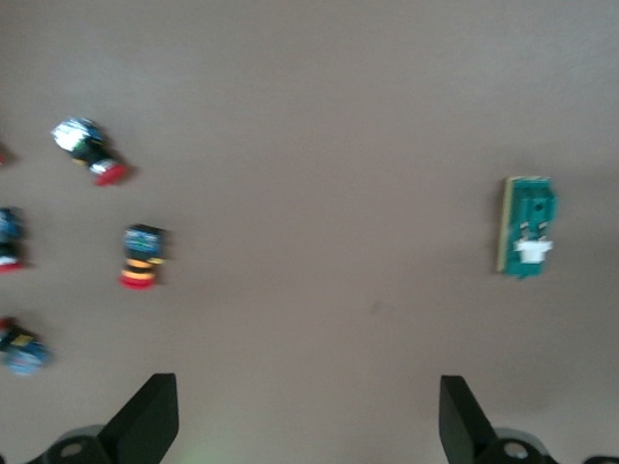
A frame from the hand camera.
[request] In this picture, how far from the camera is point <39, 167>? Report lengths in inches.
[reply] About 22.0 in from the camera.
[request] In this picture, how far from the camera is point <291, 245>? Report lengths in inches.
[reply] About 22.5 in from the camera.
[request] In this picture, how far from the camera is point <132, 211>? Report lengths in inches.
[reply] About 22.4 in from the camera.
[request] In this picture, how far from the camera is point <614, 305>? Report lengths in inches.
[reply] About 22.7 in from the camera.
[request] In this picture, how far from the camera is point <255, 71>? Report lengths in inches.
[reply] About 20.7 in from the camera.
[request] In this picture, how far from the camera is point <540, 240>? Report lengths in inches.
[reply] About 20.2 in from the camera.
